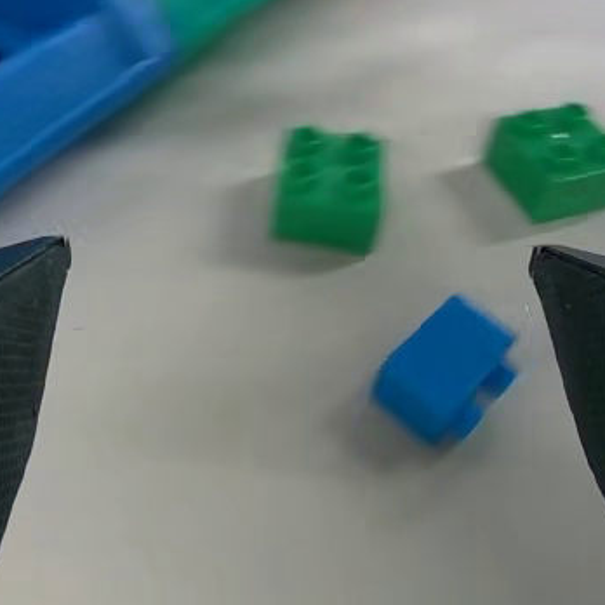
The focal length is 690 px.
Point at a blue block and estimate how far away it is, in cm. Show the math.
Position in the image: (444, 369)
Edges: (403, 424), (491, 319)
Span in the image = sqrt((491 - 403)**2 + (424 - 319)**2) = 137 px
Actual span ~ 3.5 cm
Depth = focal length * actual span / span in the image = 690 * 3.5 / 137 = 17.6 cm
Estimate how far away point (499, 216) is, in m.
0.22
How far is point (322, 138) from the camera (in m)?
0.21
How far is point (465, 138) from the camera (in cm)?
24.9
